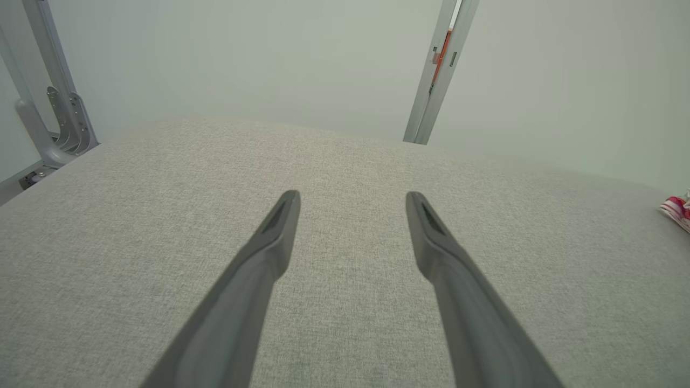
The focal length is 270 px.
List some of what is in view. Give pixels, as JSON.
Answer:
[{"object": "garment", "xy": [678, 209]}]

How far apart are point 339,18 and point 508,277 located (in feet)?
2.05

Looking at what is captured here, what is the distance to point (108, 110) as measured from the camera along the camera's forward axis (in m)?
0.76

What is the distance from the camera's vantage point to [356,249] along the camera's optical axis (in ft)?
0.76

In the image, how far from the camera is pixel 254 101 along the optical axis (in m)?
0.73

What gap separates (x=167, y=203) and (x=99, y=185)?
8.6 cm

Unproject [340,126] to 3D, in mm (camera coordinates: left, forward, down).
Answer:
(12, 755, -166)

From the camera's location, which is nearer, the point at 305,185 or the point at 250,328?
the point at 250,328

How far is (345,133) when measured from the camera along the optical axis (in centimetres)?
45.3

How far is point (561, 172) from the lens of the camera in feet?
1.50

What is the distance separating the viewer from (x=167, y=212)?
0.24 m

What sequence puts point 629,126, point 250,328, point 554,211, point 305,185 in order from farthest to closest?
point 629,126, point 554,211, point 305,185, point 250,328

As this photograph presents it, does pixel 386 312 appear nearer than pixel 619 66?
Yes

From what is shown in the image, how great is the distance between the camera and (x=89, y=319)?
16.0 cm

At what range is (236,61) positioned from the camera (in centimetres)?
67.2

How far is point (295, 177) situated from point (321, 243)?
0.335 ft

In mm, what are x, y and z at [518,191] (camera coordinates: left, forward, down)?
(-241, 358, 9)

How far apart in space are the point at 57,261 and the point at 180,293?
103 mm
